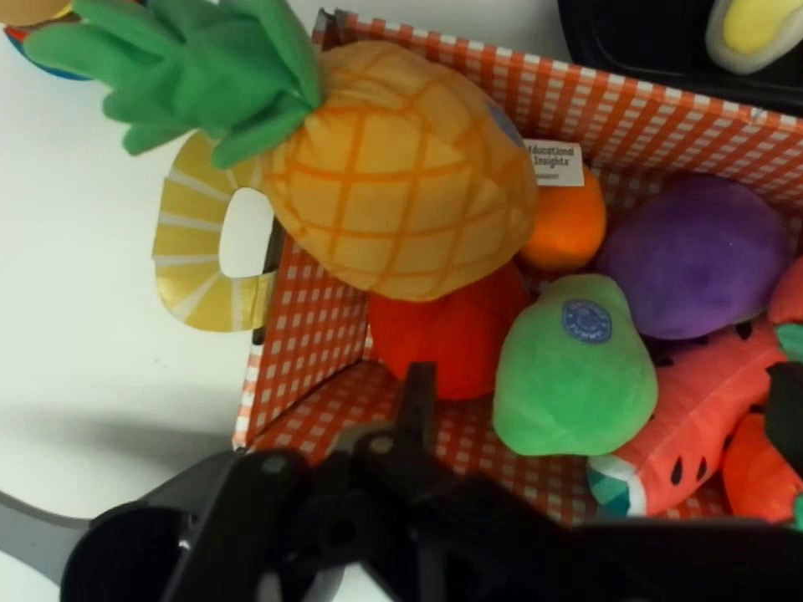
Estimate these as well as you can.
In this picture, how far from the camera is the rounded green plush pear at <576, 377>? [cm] 22.0
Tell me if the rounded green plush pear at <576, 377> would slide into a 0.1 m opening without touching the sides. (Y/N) Y
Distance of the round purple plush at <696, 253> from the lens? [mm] 257
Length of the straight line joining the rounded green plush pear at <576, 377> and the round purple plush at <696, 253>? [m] 0.082
